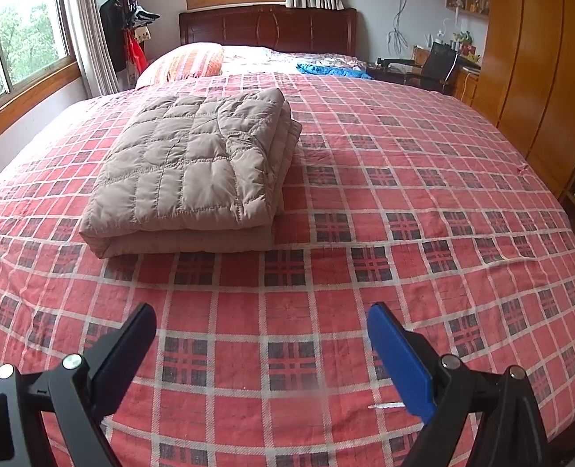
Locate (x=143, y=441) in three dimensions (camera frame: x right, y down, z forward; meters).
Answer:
(-0.112, 0.172, 0.150)

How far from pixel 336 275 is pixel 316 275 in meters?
0.020

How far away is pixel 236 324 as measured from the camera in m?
0.230

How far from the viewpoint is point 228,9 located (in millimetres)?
1914

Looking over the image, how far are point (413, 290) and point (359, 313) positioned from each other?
0.221 ft

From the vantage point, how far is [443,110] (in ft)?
1.989

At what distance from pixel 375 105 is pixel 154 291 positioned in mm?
597

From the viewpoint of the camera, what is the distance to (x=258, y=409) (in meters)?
0.182

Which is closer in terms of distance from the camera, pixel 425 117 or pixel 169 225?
pixel 169 225

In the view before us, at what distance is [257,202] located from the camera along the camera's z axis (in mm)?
230

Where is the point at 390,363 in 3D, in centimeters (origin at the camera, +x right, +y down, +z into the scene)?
(4.1, 5.0, 9.1)

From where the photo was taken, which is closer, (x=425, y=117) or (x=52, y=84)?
(x=425, y=117)

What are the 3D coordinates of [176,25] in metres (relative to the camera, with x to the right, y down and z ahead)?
(-1.055, -2.104, 1.958)

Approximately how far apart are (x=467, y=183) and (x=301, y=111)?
352 mm

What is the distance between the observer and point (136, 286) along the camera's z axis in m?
0.249

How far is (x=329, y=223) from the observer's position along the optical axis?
1.028ft

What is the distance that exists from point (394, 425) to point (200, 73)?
160.8 centimetres

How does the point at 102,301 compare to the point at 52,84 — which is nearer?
the point at 102,301

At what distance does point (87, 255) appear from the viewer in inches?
10.54

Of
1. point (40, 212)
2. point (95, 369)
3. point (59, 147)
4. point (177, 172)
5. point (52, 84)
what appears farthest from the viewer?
point (52, 84)

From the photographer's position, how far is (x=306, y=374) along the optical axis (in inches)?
8.02

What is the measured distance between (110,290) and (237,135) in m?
0.222

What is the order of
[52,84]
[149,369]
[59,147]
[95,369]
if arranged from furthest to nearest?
[52,84] > [59,147] > [149,369] > [95,369]
